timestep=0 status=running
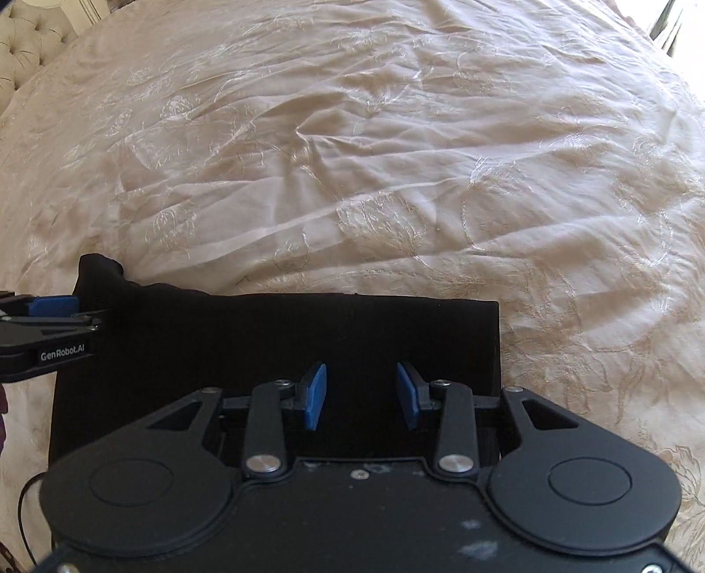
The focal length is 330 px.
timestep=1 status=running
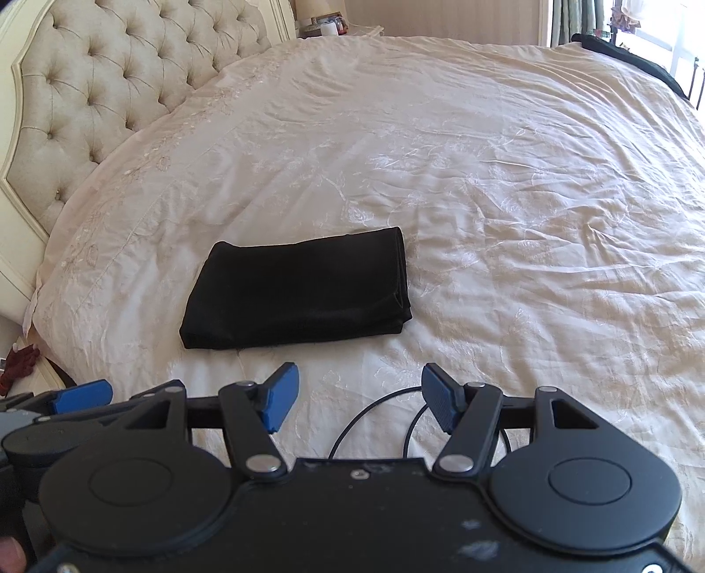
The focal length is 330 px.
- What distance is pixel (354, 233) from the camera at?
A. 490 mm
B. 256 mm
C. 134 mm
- A
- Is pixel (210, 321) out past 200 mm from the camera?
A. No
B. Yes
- B
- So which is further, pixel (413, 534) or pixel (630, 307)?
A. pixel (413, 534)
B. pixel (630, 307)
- B
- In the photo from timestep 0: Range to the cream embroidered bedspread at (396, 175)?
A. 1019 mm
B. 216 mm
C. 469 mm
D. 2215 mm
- B
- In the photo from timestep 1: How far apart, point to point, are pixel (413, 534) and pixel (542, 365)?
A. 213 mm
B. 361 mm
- B
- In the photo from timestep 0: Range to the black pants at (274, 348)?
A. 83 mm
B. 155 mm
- B
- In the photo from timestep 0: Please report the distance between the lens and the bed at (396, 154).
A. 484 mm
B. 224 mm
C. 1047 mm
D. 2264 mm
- B
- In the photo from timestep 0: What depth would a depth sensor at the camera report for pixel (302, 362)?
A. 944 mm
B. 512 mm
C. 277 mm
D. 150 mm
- D
